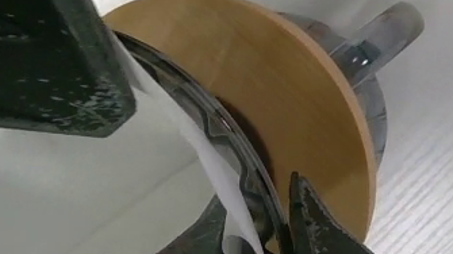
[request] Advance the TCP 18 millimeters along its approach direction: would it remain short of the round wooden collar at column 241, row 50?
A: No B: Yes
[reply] B
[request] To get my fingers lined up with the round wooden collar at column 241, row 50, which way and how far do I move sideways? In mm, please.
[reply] 9 millimeters to the left
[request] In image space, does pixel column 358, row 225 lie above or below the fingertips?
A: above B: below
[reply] B
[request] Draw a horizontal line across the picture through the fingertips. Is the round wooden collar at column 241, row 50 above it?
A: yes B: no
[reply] A
